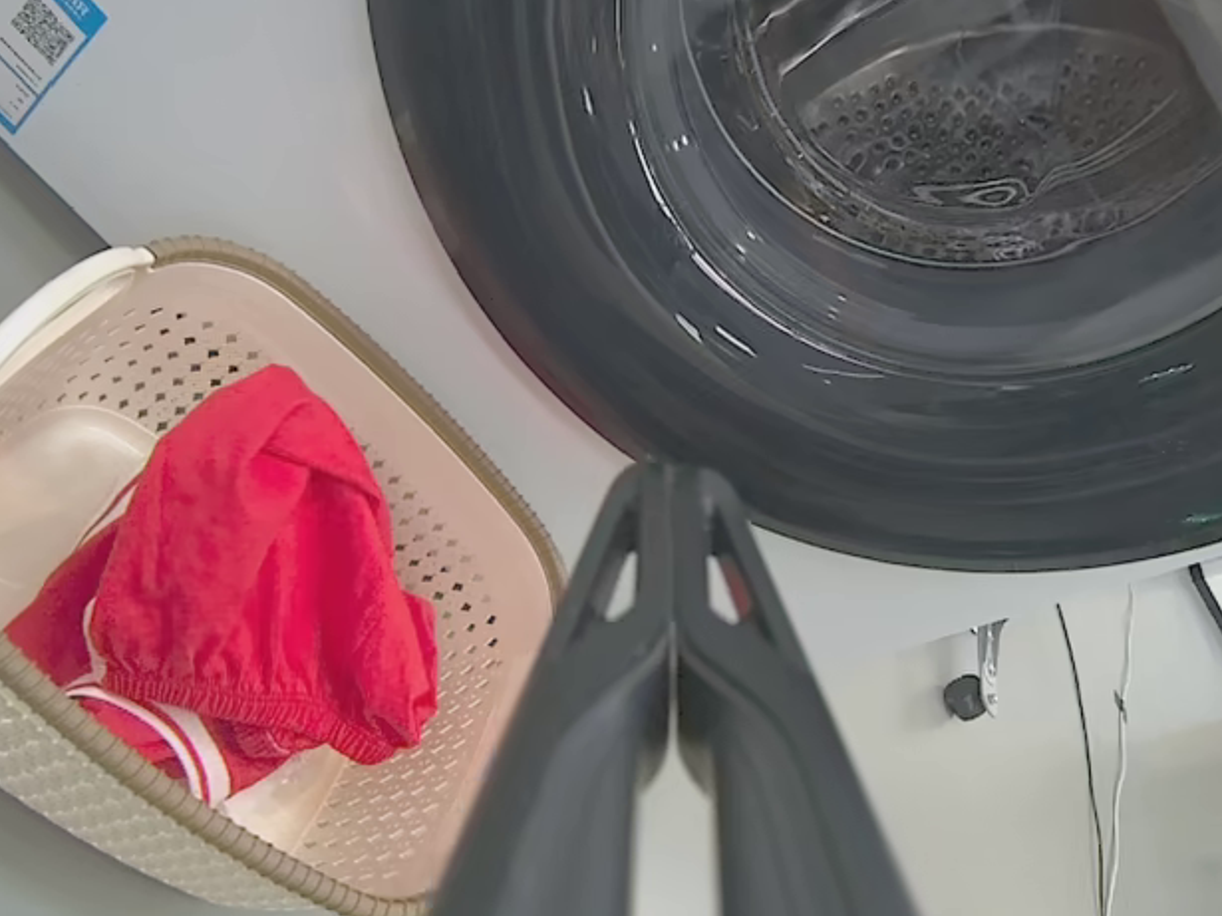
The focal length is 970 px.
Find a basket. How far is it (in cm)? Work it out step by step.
Position in the image: (171, 314)
Opposite edges: (83, 839), (344, 319)
Span in pixels = √((344 - 83)² + (839 - 319)²) = 582 px
Actual span ≈ 24.0 cm
Distance from the camera = focal length × actual span / span in pixels = 970 × 24.0 / 582 = 40.0 cm
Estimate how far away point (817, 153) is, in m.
0.45
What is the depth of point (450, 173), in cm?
40.4
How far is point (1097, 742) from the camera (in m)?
1.83
